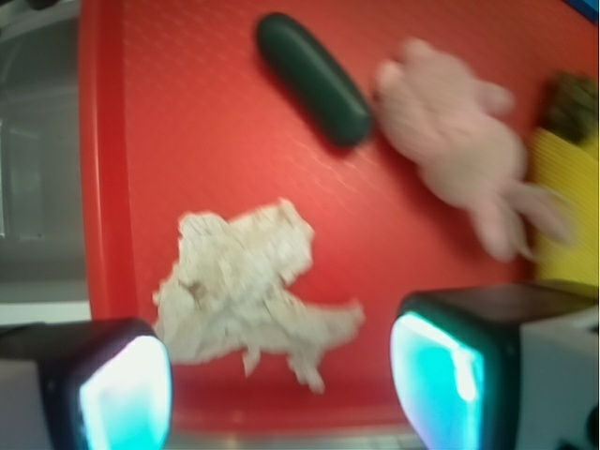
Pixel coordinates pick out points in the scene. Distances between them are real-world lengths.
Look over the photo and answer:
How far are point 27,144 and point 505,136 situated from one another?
26.4cm

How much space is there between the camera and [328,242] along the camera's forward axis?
16.3 cm

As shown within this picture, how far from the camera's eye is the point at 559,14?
15.9cm

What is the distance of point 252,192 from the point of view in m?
0.17

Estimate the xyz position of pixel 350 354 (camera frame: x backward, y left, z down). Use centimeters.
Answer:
(-16.3, -3.5, 6.7)

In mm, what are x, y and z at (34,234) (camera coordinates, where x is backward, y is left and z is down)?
(-181, 155, 3)

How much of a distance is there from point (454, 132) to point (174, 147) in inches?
5.49

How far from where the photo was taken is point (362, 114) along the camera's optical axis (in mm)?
145

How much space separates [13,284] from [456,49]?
29.8 cm

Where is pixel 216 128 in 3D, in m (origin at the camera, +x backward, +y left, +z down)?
(-0.166, 0.037, -0.054)

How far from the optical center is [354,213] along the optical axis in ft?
0.53

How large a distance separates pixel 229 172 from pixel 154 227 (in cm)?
5.0

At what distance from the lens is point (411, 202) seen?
161 millimetres

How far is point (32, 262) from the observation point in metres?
0.18

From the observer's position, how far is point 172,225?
0.545 ft

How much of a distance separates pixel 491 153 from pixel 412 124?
3.7 centimetres

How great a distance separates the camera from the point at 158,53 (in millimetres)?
167

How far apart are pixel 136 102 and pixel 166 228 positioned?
0.236ft
